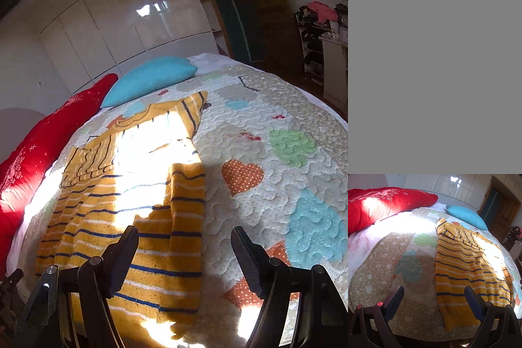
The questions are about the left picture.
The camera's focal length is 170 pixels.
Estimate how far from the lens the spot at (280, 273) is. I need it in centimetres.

5.5

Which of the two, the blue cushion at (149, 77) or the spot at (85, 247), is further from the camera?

blue cushion at (149, 77)

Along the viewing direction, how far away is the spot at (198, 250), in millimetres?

155

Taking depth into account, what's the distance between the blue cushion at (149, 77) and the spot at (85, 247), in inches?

24.5

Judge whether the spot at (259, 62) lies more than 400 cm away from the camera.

No

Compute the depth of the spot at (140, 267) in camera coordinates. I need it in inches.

6.3

